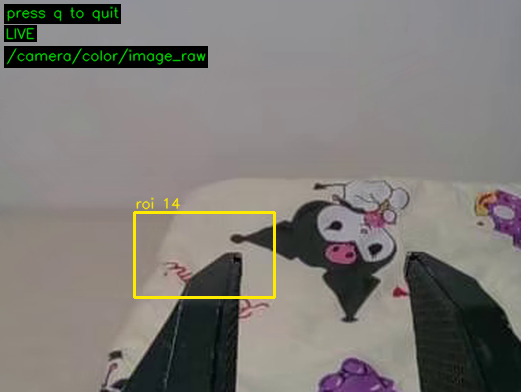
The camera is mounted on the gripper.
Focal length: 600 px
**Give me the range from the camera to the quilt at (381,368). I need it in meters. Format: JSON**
{"value_m": 0.587}

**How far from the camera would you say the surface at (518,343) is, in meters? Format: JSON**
{"value_m": 0.080}

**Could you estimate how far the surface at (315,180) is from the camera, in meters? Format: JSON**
{"value_m": 0.878}

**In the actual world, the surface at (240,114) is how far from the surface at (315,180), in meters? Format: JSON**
{"value_m": 0.161}

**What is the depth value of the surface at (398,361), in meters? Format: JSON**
{"value_m": 0.598}

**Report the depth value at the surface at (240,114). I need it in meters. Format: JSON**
{"value_m": 0.931}

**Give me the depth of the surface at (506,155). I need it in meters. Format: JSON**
{"value_m": 0.924}

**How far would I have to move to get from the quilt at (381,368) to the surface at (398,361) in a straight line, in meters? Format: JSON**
{"value_m": 0.022}

